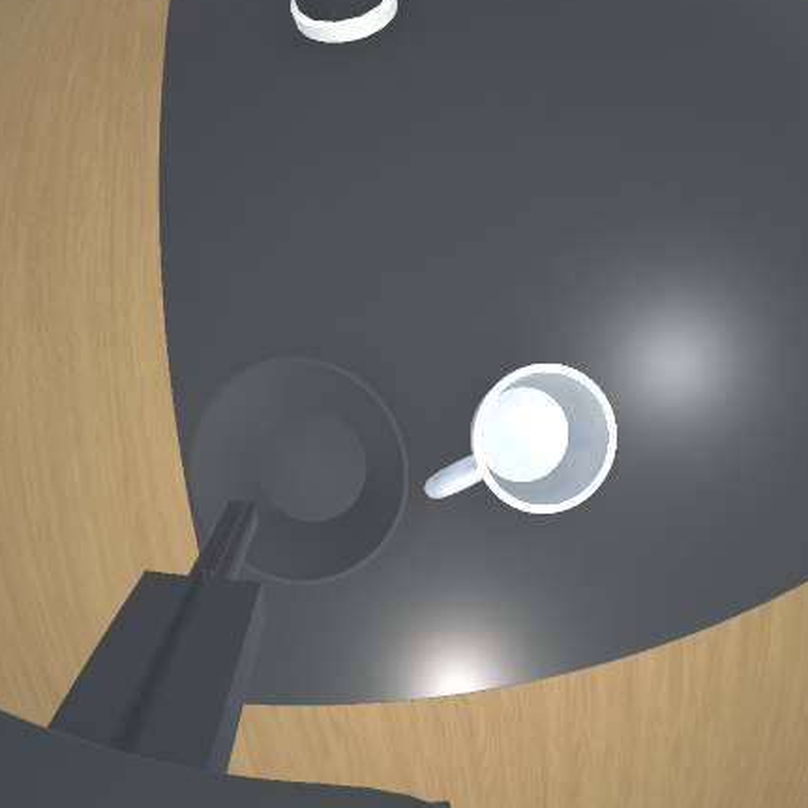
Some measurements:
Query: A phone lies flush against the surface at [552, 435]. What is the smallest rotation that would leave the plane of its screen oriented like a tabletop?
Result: about 0°
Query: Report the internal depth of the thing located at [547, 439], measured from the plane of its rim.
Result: about 6.4 centimeters
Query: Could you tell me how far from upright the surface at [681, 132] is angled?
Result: about 90°
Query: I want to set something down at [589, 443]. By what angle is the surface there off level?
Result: about 87°
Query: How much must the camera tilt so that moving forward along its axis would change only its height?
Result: about 5°
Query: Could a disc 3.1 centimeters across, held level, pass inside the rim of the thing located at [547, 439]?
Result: yes
